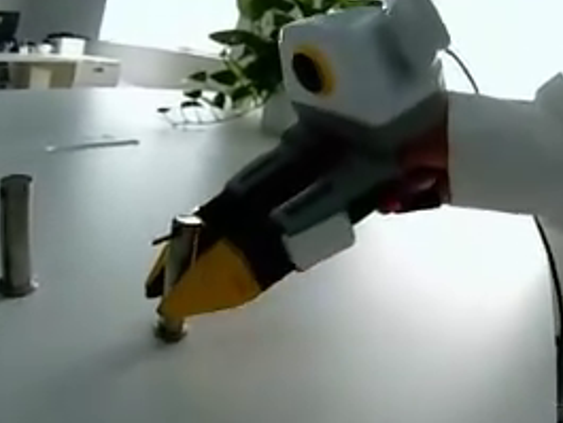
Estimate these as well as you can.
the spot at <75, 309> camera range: 22.3 centimetres
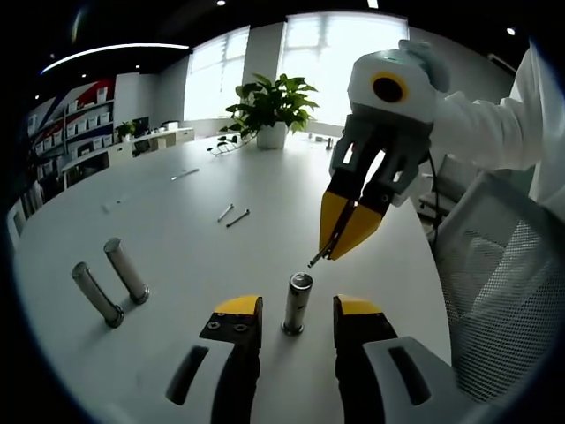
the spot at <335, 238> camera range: 13.5 centimetres
